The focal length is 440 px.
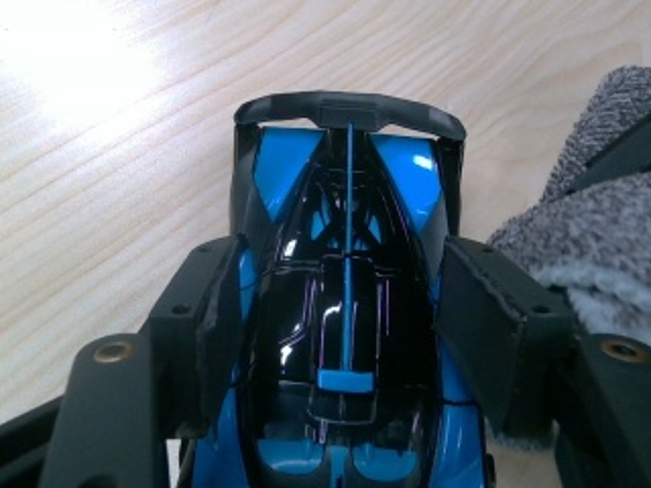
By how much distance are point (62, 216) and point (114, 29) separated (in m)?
0.10

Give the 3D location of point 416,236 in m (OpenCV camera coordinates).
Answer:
(0.021, -0.002, 0.103)

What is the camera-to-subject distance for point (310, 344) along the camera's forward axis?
85 mm

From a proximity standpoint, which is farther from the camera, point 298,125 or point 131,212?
point 131,212

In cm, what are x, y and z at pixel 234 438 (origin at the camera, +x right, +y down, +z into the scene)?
(-1.7, 3.5, 7.9)

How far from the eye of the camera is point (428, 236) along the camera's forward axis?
10.4cm

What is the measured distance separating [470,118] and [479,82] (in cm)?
2.5

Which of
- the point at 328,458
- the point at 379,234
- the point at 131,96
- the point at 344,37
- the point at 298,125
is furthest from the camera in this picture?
the point at 344,37

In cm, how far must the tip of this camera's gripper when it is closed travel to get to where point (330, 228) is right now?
1.9

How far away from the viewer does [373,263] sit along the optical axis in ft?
0.31

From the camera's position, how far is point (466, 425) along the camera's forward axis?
0.278ft

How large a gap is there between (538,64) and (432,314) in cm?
16.9

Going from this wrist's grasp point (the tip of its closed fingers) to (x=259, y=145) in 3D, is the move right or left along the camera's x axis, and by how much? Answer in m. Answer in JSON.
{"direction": "left", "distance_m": 0.020}

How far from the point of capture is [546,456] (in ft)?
0.38

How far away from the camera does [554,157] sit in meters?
0.18

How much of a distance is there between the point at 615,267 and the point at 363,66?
5.63 inches

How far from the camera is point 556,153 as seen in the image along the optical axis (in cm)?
18.1

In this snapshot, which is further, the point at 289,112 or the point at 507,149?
the point at 507,149

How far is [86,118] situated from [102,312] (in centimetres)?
8.3

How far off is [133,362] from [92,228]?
0.321 ft

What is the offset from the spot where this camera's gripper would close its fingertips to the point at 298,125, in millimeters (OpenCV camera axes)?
(-11, -41, 9)

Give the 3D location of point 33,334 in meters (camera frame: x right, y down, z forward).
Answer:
(-0.086, 0.027, 0.124)

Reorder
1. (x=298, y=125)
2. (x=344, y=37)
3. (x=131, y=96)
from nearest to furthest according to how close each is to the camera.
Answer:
(x=298, y=125), (x=131, y=96), (x=344, y=37)

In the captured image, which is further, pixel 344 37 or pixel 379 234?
pixel 344 37

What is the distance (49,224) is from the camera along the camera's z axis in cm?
14.3

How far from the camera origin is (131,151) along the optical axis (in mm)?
162

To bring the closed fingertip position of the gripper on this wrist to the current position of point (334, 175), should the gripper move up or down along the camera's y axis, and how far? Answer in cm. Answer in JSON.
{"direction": "up", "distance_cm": 2.4}
